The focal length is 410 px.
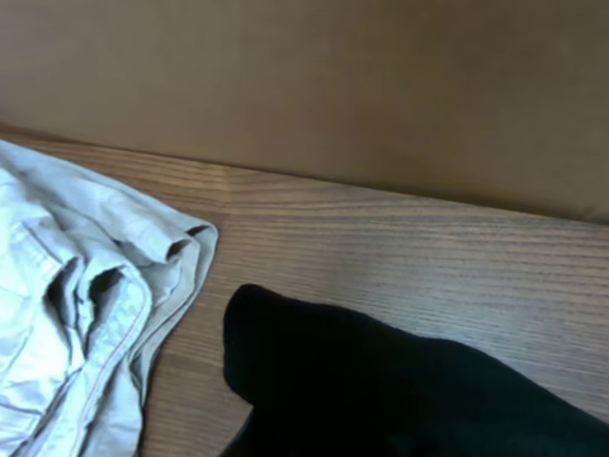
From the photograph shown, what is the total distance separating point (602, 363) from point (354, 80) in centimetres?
26.3

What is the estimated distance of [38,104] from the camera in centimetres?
34.0

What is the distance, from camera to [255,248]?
34.3 cm

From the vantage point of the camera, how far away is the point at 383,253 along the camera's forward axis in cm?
33.0

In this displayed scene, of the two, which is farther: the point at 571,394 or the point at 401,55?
the point at 571,394

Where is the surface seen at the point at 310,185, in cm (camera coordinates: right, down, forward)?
(0.5, -3.7, 35.8)

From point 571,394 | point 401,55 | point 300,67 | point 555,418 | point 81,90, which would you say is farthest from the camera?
point 81,90

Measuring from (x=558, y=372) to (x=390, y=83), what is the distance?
23.5 centimetres

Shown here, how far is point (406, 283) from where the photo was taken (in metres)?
0.320

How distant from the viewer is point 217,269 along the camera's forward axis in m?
0.340

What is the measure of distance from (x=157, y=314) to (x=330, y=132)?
181 millimetres

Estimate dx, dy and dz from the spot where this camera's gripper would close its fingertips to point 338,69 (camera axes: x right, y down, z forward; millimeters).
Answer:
(17, -121, 130)

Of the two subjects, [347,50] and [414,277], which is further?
[414,277]

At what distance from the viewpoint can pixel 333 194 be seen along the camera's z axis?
0.352m

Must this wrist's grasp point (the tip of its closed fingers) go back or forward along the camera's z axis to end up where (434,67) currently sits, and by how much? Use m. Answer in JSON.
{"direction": "forward", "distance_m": 0.114}

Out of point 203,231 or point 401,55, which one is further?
point 203,231

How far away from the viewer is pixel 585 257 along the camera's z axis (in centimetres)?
31.2

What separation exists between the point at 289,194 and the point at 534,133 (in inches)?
7.53

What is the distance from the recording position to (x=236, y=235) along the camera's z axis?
13.74 inches

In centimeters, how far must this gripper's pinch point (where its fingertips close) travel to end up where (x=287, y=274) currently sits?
23.8

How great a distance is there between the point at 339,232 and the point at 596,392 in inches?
8.54

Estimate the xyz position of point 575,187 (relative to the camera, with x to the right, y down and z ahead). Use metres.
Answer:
(0.193, -0.029, 0.286)

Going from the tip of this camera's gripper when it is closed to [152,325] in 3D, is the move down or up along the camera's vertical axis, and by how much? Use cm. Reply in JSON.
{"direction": "down", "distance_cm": 3.7}

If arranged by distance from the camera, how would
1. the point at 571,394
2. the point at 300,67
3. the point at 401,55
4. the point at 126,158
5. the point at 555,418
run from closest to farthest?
the point at 555,418, the point at 401,55, the point at 300,67, the point at 571,394, the point at 126,158

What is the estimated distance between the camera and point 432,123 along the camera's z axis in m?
0.253

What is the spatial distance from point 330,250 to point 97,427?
0.270 metres

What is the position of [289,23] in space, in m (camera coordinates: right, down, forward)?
(-0.007, -0.101, 0.202)
